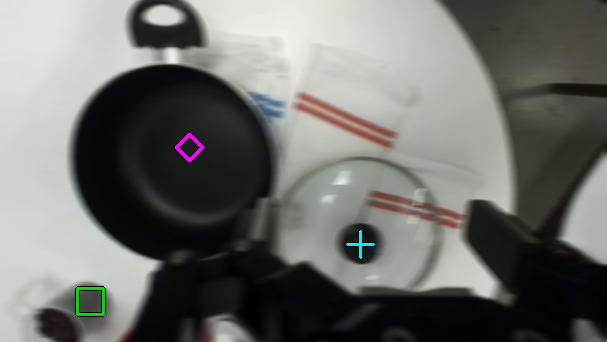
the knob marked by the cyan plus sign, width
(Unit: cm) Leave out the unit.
6.0
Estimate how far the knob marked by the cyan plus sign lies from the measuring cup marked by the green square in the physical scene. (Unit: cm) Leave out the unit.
41.1
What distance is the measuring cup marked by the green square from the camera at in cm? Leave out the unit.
52.1
